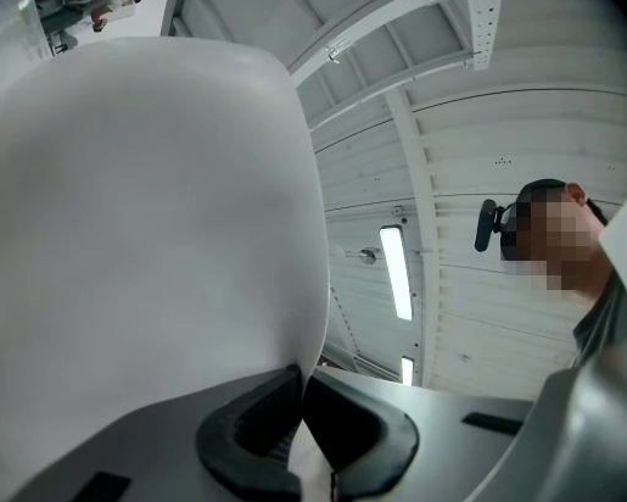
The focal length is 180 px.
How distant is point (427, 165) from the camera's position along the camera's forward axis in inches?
48.22

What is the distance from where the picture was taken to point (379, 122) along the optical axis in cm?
128.2

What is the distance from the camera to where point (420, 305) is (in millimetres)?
1857

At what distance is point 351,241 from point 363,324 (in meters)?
1.462

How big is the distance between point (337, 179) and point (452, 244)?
1.202 m

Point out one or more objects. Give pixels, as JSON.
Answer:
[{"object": "tablecloth", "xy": [123, 263]}]

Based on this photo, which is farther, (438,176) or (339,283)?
(339,283)

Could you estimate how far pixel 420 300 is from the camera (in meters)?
1.831

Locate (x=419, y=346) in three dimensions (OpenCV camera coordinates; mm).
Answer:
(1477, 1263, 2154)

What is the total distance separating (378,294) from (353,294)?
389 millimetres

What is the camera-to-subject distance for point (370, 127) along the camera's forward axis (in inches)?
52.99

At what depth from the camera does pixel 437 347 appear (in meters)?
1.915

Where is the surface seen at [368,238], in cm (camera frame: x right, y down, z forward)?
(58.7, -14.1, 195.7)

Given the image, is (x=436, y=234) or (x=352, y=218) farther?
(x=352, y=218)

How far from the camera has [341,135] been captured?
1.536m

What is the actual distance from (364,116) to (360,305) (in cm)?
224.4

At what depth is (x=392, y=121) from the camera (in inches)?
47.94

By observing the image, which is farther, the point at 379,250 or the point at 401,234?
the point at 379,250
